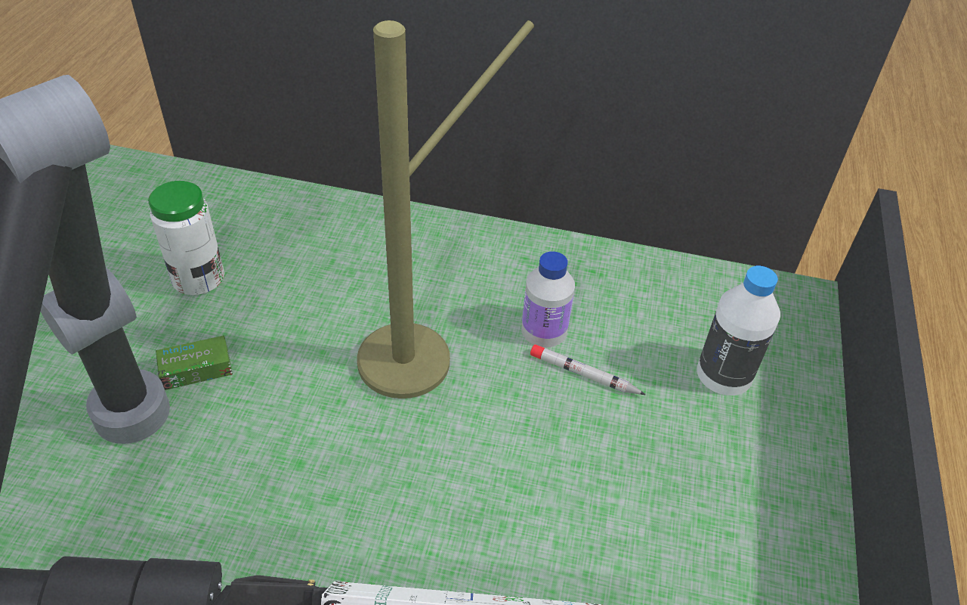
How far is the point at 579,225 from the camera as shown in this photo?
4.718ft

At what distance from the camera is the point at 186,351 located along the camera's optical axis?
35.81 inches

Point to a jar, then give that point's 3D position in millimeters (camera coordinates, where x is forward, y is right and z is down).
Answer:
(186, 237), at (930, -324, -71)

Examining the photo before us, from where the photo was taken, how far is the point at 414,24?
4.085ft

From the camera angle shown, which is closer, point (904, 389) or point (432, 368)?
point (904, 389)

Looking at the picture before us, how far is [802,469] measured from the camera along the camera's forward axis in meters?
0.866

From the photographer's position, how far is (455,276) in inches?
40.89

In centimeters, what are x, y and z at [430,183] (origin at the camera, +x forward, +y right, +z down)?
(145.1, -9.1, -20.2)

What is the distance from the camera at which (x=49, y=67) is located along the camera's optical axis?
9.442 feet

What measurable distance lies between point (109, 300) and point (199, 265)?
223mm

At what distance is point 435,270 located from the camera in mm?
1044

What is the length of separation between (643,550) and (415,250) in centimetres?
46.5

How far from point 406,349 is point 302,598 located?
1.069 ft

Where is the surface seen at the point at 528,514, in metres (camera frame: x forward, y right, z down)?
(0.819, 0.043, 0.203)

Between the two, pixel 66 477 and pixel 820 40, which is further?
pixel 820 40

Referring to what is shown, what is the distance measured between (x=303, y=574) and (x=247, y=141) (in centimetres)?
92.0

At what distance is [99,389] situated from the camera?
815 millimetres

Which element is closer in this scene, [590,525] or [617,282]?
[590,525]
